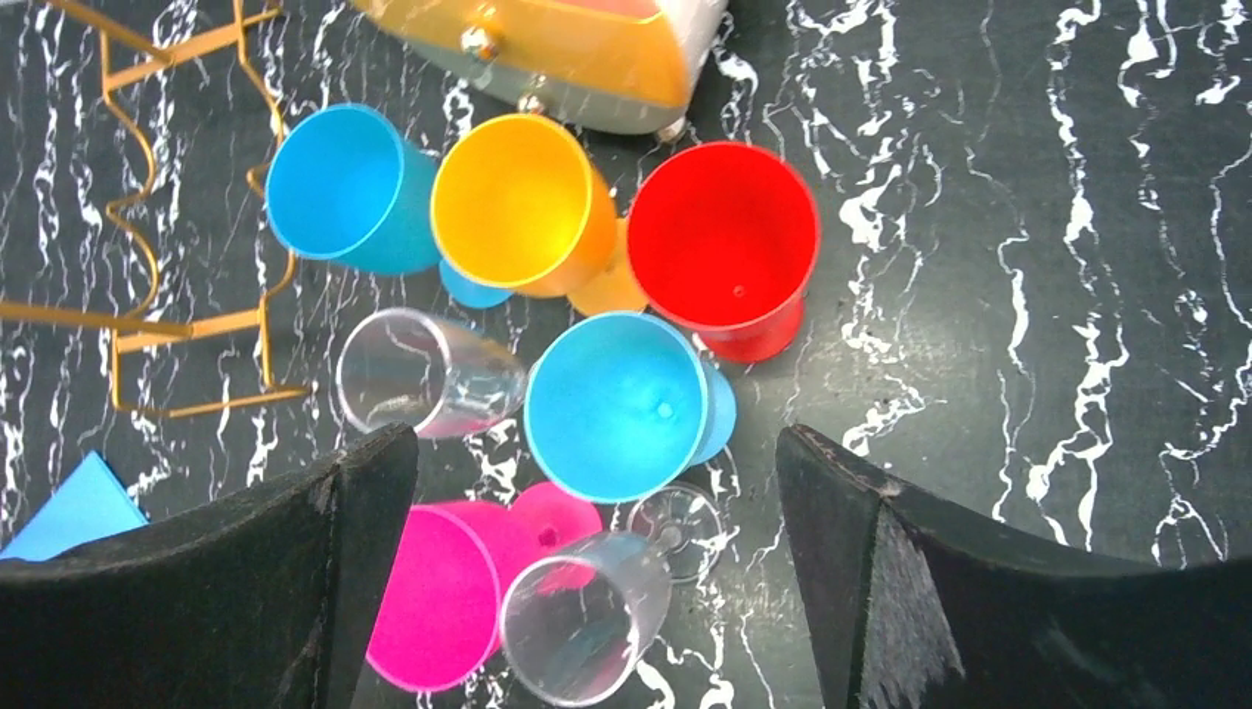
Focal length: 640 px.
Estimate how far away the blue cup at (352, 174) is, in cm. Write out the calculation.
Real size: about 8.5 cm
Opposite edges: (352, 105), (352, 266)
Apparent size = 266 - 105 = 161 px
Distance = focal length * real size / apparent size = 640 * 8.5 / 161 = 33.8 cm
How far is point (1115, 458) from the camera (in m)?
0.372
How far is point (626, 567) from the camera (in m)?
0.249
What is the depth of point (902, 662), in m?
0.084
